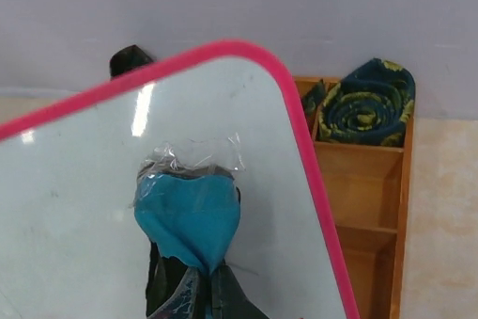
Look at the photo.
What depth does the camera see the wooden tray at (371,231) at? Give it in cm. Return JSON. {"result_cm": 33.8}
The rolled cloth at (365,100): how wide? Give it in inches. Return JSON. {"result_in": 3.3}
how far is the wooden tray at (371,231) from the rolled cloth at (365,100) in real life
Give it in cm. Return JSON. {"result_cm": 15.2}
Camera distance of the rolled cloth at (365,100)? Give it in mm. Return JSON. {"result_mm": 413}
